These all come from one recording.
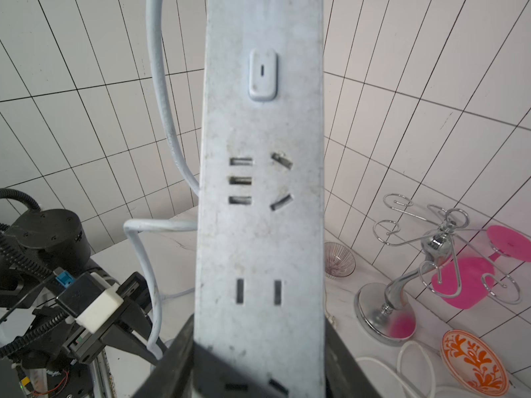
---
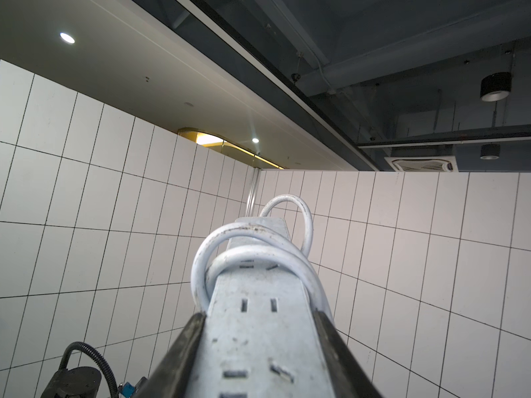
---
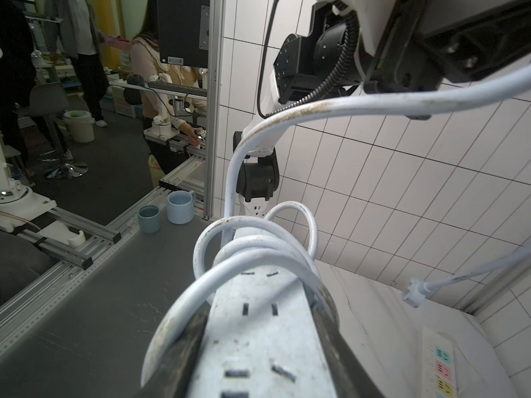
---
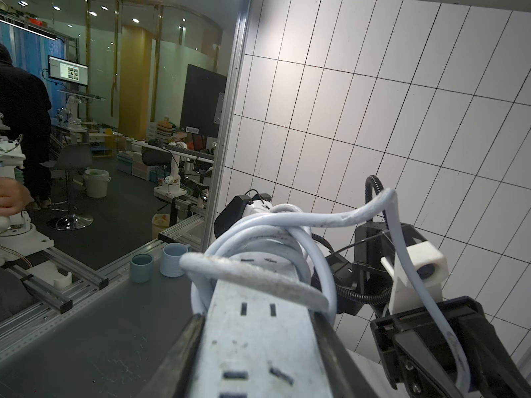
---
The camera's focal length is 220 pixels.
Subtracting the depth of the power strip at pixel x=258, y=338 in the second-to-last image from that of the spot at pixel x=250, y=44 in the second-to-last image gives 52 centimeters.
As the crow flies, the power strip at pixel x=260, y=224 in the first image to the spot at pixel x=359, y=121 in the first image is 61 centimeters.
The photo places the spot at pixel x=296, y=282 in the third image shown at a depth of 10 centimeters.
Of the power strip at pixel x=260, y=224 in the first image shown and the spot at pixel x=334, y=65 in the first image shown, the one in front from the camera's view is the power strip at pixel x=260, y=224 in the first image shown.
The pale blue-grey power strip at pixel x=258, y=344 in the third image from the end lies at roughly 7 centimeters from the camera.
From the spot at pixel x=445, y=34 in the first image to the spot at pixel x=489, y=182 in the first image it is 27 centimeters.
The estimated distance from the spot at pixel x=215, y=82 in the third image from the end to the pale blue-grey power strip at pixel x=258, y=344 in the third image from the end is 281 centimeters.
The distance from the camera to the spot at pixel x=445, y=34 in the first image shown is 41 centimeters.
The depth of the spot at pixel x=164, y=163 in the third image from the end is 76 centimeters.
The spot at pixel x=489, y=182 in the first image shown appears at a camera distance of 43 centimeters.
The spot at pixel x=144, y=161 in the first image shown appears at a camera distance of 69 centimeters.
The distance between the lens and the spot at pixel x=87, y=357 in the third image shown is 49 centimeters.
